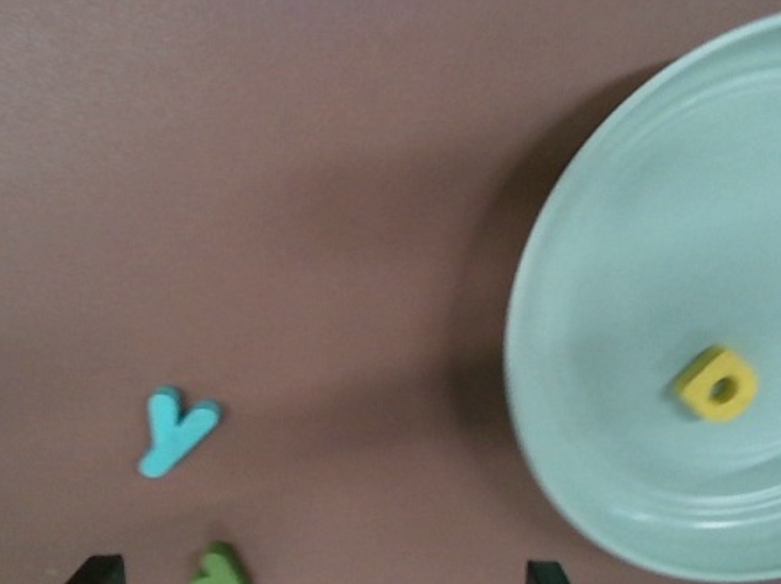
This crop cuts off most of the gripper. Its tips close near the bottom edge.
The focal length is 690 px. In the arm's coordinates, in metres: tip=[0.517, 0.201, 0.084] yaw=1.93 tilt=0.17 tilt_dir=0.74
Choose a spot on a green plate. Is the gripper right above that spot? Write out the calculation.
Green plate: pixel (603, 253)
Where the gripper would land: (328, 423)
Gap right in the picture ≈ 0.096 m
Gap up in the picture ≈ 0.061 m
Picture right, in the arm's axes = (cos(yaw), sin(yaw)) = (cos(1.93), sin(1.93)) = (-0.352, 0.936)
Picture up, in the arm's axes = (-sin(yaw), cos(yaw)) = (-0.936, -0.352)
Move = gap right · picture right + gap up · picture up = 0.096 · (-0.352, 0.936) + 0.061 · (-0.936, -0.352) = (-0.091, 0.068) m
Target = tip + move = (0.517, 0.201) + (-0.091, 0.068) = (0.426, 0.269) m
Length of the move = √((-0.091)² + 0.068²) = 0.114 m
Lined up (within 0.02 m)? 0.114 ≥ 0.02, so no
